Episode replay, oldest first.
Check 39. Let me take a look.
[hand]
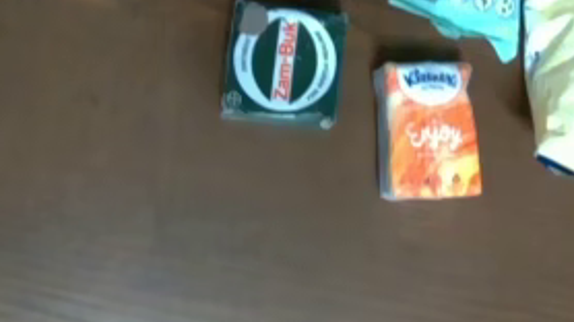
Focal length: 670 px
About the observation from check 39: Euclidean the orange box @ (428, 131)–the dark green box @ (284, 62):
8.6 centimetres
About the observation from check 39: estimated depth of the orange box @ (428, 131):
35.9 centimetres
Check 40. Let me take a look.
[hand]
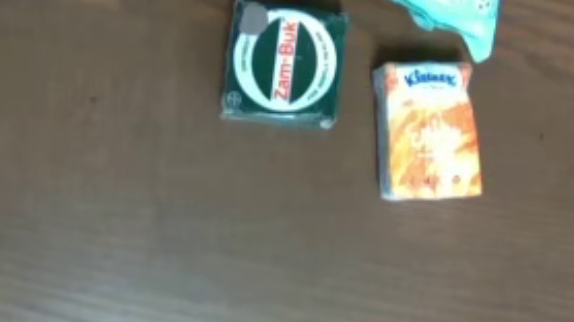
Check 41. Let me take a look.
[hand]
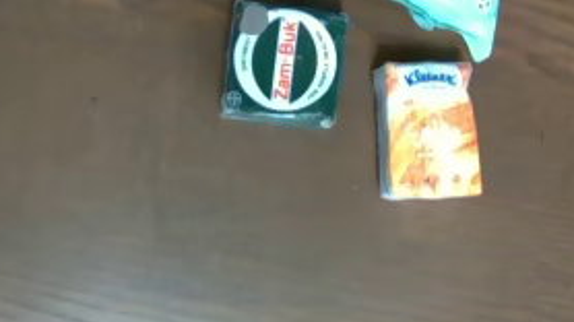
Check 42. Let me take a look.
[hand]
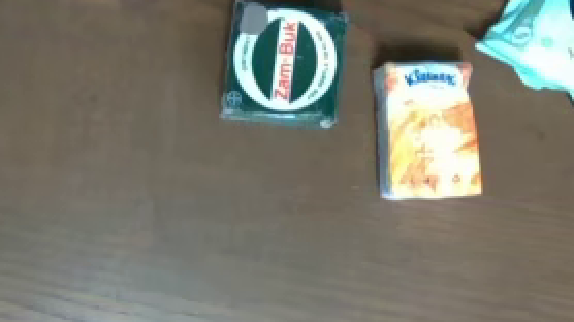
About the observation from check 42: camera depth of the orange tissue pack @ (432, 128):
35.6 centimetres
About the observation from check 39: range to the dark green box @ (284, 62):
36.4 centimetres
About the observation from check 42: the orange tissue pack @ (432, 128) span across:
5.3 centimetres
